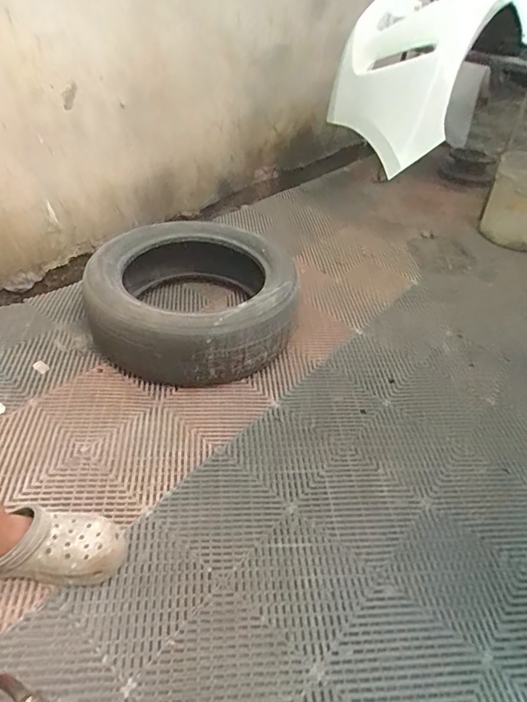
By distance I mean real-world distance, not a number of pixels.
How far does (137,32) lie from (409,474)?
151.8 centimetres

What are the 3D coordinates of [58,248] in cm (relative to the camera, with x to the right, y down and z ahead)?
(-68.3, -34.3, 156.4)

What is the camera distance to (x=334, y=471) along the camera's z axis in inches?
39.53

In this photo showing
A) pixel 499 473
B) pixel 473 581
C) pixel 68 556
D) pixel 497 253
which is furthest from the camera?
pixel 497 253

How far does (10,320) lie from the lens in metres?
1.265

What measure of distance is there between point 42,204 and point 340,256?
0.990 metres

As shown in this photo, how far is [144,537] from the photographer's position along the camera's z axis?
2.821 ft

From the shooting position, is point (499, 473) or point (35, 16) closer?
point (499, 473)

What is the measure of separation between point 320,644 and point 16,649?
470mm

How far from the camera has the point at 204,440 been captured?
1036 millimetres

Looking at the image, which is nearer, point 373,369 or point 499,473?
point 499,473

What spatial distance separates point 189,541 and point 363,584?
32.0cm

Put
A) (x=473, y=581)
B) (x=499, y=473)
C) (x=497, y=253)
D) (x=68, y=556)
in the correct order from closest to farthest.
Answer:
(x=68, y=556) < (x=473, y=581) < (x=499, y=473) < (x=497, y=253)

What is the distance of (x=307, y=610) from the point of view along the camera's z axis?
788 mm

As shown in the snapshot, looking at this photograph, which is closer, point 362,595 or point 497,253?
point 362,595

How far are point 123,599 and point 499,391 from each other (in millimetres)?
991

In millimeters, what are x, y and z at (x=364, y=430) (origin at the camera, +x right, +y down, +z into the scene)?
(238, 187, 1109)

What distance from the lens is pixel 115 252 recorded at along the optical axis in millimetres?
1217

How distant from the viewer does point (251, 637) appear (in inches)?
29.43

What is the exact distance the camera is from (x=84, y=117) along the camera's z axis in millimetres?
1425

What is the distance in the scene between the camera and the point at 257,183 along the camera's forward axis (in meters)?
2.168

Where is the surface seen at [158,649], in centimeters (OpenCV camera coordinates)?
(-16.4, 46.4, 73.0)

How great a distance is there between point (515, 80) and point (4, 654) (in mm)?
1980
